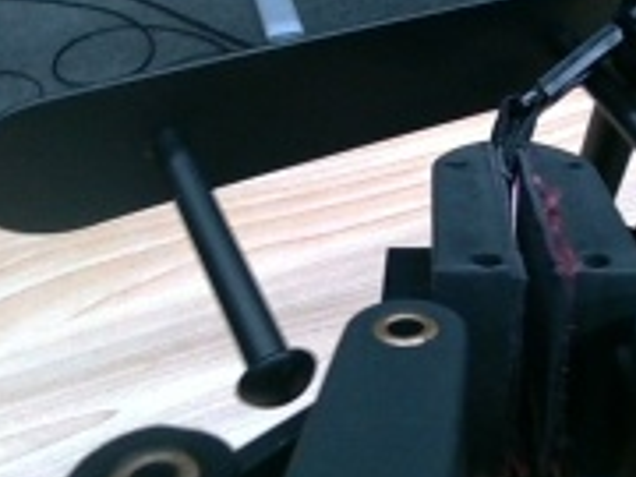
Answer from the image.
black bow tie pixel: Not in frame
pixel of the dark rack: (390, 90)
